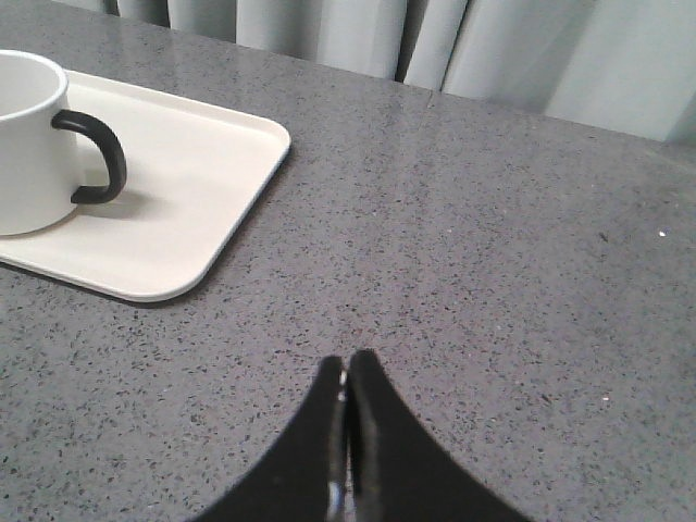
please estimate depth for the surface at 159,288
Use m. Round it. 0.33 m.
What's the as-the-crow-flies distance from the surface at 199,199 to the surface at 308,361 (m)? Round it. 0.16 m.
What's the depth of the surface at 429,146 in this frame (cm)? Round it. 49 cm.
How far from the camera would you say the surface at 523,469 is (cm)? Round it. 27 cm.
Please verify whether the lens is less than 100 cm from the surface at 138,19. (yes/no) Yes.
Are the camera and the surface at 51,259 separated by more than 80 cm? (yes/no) No.
